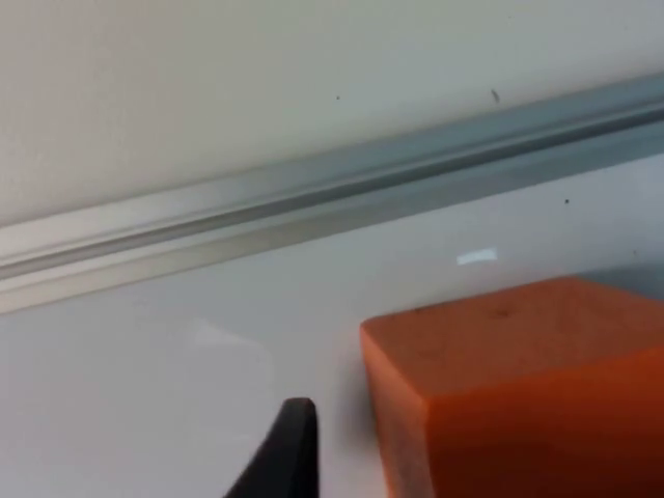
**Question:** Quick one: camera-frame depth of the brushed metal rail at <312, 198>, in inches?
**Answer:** 5.7 inches

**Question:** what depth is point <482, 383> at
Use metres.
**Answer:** 0.095 metres

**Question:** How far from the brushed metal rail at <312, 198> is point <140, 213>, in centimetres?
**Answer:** 3.8 centimetres

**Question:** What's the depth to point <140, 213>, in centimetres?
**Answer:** 14.1 centimetres

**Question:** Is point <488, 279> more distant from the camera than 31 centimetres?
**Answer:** No

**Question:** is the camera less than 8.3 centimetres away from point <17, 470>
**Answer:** No

